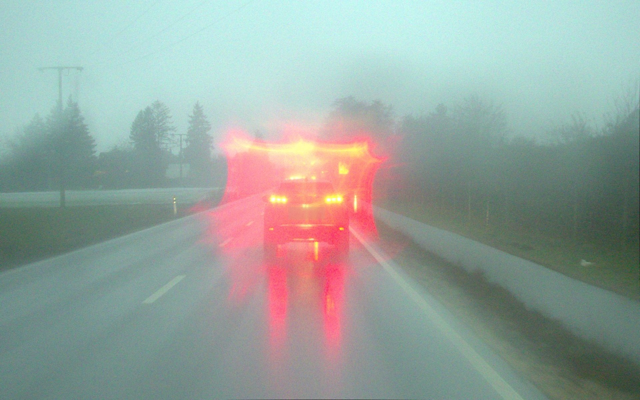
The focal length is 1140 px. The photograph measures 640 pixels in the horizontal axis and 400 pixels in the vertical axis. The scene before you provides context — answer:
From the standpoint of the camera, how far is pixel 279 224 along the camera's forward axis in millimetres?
22216

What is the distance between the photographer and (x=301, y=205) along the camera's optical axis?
22155 millimetres

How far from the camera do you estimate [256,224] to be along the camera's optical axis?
874 inches

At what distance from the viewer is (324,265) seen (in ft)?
73.4

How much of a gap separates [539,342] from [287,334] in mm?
10856

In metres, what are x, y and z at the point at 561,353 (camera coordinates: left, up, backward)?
(-2.38, -1.53, -11.14)

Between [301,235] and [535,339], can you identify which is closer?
[535,339]

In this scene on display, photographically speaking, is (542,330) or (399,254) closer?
(542,330)

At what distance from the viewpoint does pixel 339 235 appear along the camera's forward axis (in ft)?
72.8

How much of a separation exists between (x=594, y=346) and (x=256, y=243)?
38.5ft

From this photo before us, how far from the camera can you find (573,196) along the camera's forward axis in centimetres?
3593

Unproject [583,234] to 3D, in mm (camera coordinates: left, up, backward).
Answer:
(-7937, -1132, -34183)

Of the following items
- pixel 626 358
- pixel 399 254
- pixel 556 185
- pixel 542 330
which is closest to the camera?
pixel 626 358

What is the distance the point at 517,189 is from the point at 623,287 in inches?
1007

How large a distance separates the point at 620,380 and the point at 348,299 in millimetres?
13017

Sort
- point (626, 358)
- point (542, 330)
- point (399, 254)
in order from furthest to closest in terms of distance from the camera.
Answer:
point (399, 254) > point (542, 330) > point (626, 358)

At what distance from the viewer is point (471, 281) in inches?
723

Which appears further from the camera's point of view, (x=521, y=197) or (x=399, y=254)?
(x=521, y=197)

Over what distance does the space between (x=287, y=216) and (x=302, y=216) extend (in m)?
0.30

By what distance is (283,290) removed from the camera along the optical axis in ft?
73.1

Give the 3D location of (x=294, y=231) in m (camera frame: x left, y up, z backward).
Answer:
(0.45, -0.69, -22.18)

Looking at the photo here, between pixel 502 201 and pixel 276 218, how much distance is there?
26.2 metres

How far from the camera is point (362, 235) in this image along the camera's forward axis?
2224 centimetres
